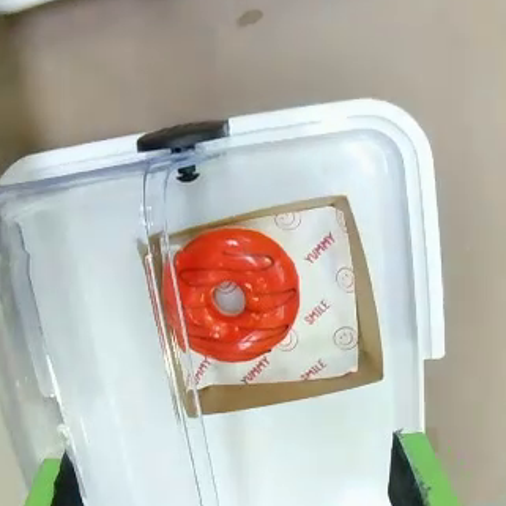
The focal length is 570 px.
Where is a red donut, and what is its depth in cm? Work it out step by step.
Pixel: (243, 259)
Edge pixels: (163, 295), (298, 295)
Size in the image = 298 − 163 = 135 px
Actual size ≈ 9.0 cm
Depth = focal length × actual size / size in the image = 570 × 9.0 / 135 = 38.0 cm
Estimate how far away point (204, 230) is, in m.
0.370
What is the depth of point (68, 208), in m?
0.395
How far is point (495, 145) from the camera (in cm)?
35.9
